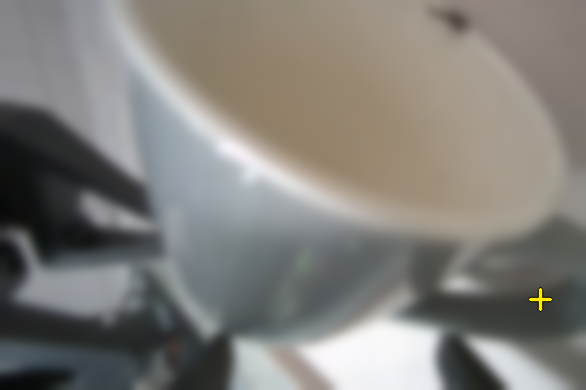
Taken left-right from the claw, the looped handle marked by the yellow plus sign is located 0.061 m right.
